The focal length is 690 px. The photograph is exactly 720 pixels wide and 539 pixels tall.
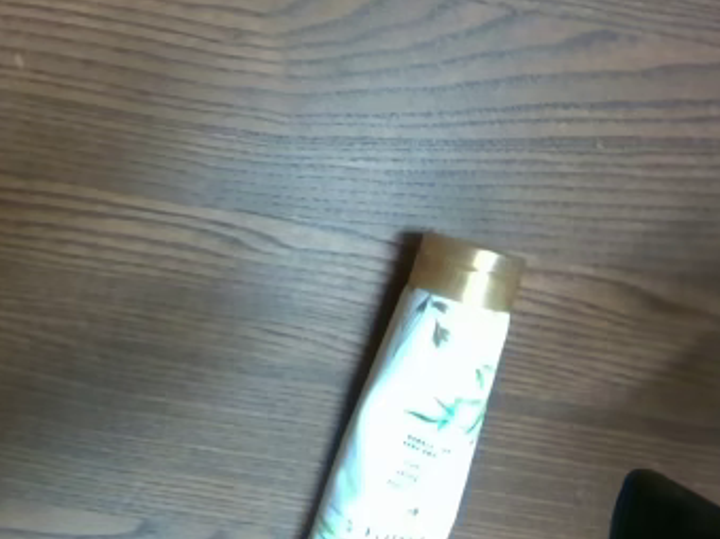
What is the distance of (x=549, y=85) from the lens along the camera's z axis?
366 millimetres

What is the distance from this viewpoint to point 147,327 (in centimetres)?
32.9

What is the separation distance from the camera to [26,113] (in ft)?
1.004

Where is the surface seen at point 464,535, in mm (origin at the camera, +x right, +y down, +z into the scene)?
(53, 140, 377)

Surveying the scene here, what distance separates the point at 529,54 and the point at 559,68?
17mm

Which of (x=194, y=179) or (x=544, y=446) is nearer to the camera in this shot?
(x=194, y=179)

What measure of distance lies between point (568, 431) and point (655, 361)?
2.32 inches

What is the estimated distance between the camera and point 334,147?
343 millimetres

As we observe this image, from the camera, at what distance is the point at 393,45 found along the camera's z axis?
34.5 centimetres

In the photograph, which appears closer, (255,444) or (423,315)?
(423,315)

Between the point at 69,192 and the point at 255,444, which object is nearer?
the point at 69,192

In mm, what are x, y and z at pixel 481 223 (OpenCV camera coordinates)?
(59, -23, 364)

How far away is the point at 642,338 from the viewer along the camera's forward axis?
39.1 cm

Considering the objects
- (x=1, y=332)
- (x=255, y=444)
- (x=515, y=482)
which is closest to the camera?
(x=1, y=332)

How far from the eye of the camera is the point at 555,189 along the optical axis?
372mm

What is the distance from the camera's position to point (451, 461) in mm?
331

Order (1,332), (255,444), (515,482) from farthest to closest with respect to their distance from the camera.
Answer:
(515,482) > (255,444) > (1,332)

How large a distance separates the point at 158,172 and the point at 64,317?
8.4 cm

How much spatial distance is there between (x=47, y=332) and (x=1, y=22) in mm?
150

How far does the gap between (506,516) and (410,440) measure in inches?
3.61

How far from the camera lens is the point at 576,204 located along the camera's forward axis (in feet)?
1.232

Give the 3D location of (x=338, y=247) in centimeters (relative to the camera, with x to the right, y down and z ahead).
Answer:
(-1.2, -1.1, 34.8)

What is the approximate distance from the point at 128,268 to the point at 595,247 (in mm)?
238
